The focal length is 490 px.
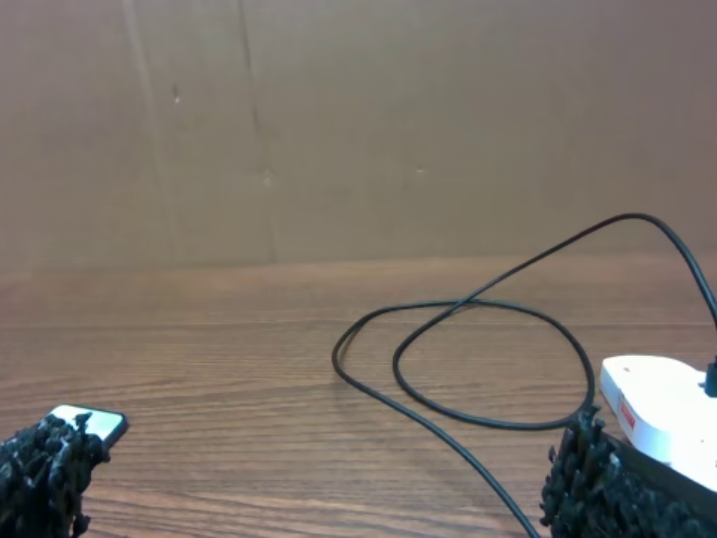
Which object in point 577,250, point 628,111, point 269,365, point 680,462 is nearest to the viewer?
point 680,462

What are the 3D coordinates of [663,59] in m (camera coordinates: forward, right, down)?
(0.508, 0.308, -0.213)

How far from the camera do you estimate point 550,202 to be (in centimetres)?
57.6

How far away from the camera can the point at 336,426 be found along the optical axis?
359 mm

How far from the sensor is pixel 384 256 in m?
0.622

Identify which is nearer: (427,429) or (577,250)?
(427,429)

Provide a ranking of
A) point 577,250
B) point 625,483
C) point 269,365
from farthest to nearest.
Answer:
point 577,250 → point 269,365 → point 625,483

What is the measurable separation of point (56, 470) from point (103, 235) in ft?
2.153

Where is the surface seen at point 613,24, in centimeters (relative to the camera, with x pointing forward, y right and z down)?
(49.9, 25.4, -24.5)

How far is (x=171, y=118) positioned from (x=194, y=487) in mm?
439

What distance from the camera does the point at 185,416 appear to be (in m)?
0.381

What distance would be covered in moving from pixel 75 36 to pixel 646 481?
0.682 metres

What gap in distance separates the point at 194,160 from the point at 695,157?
0.572 m

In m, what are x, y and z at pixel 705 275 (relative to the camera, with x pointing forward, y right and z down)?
(0.521, 0.357, 0.007)

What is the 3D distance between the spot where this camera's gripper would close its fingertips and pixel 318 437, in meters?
0.272

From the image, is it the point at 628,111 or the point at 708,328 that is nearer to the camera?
the point at 708,328

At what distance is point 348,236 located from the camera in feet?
2.024

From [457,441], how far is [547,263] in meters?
0.304

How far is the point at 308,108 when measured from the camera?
559 mm

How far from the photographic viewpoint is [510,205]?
0.582 meters

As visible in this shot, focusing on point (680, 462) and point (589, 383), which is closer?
point (680, 462)

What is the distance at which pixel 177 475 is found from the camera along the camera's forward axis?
1.073ft

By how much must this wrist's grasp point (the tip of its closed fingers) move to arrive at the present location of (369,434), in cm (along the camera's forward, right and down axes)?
(25.5, 1.4, 8.4)

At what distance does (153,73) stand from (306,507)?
0.508 metres

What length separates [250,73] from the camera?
549 millimetres

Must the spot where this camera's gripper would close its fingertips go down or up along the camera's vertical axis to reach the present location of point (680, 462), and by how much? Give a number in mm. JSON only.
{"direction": "down", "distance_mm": 72}

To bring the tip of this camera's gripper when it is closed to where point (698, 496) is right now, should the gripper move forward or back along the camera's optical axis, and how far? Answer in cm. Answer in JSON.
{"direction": "back", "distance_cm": 2.7}
